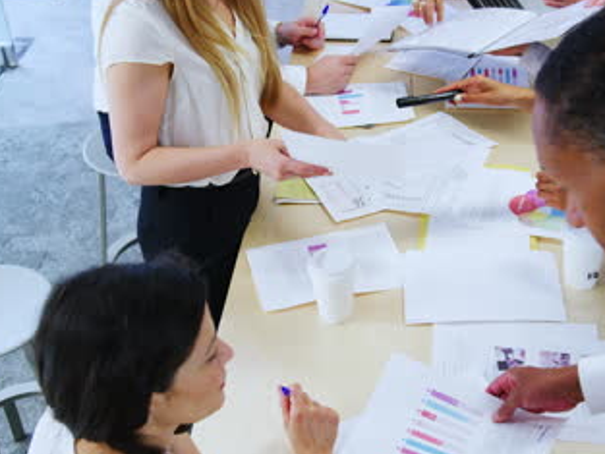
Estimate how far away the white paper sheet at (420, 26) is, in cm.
232.0
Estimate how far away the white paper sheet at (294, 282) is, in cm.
145.8
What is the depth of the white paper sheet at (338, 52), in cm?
222.3
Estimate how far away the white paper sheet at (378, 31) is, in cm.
203.3
